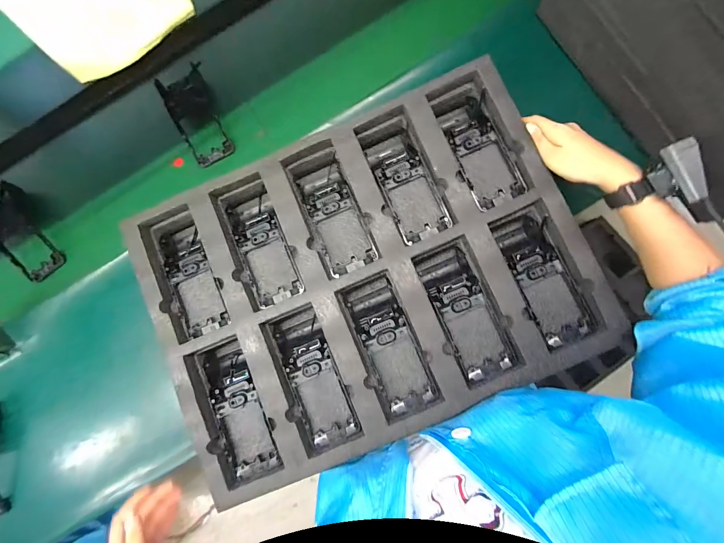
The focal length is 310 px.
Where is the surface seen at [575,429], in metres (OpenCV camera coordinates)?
(0.185, 0.137, 0.269)

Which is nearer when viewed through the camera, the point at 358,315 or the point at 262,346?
the point at 262,346

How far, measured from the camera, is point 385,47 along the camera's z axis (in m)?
0.58

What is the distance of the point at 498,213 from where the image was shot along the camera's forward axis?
43.4 cm

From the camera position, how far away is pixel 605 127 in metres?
0.52

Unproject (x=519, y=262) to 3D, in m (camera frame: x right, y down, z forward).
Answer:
(0.225, -0.012, 0.446)

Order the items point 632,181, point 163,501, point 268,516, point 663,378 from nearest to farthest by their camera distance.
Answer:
point 663,378, point 632,181, point 163,501, point 268,516

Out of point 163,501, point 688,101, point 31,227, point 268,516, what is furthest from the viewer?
point 268,516

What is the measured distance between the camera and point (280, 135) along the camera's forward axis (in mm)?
563

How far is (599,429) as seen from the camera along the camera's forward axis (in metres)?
0.26

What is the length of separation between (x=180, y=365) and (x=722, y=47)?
773 millimetres

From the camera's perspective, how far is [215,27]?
23.36 inches

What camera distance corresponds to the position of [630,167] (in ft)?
1.23

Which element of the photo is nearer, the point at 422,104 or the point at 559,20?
the point at 422,104

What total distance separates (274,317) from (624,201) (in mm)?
469

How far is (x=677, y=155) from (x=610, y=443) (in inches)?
12.34

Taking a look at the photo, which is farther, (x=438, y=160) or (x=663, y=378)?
(x=438, y=160)

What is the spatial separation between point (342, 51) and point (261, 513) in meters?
1.56

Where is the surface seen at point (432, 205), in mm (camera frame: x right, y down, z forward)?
(103, -96, 456)

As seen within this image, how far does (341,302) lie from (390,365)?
11.4cm

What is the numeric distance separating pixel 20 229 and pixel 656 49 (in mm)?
1022

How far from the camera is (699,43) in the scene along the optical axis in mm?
368

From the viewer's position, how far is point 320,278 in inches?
17.12
